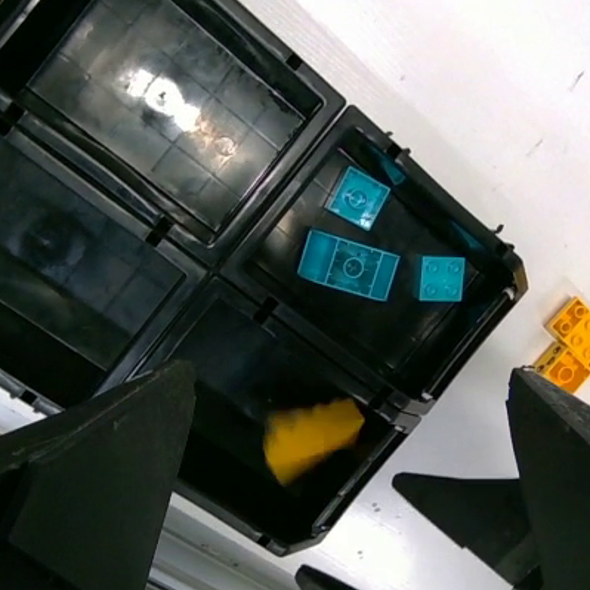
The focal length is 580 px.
1. Is it wrong to say the blue brick at x=441, y=271 isn't to the right of the yellow brick at x=575, y=326? Format: JSON
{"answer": "no"}
2. To put the blue brick at x=441, y=271 on the opposite side of the yellow brick at x=575, y=326 in the camera's view, should it be moved left or right? Format: JSON
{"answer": "right"}
